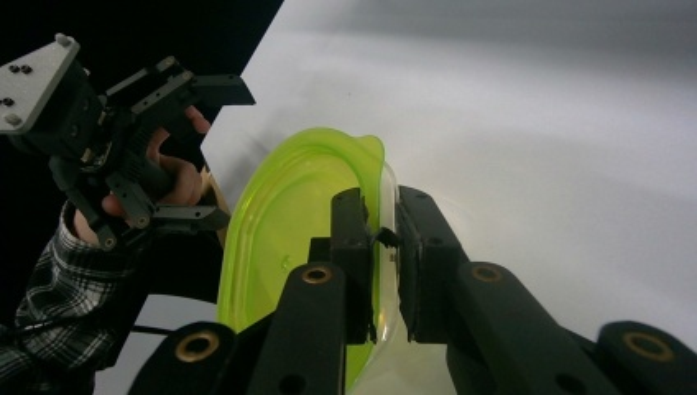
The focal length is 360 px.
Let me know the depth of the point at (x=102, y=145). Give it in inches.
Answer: 9.2 inches
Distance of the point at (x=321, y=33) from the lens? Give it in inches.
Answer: 13.1 inches
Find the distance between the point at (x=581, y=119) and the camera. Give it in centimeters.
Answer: 13.9 centimeters
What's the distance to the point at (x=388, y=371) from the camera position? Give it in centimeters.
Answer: 16.0 centimeters
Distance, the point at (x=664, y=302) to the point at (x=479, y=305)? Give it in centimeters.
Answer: 8.3 centimeters
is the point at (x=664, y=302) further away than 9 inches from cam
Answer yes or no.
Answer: No
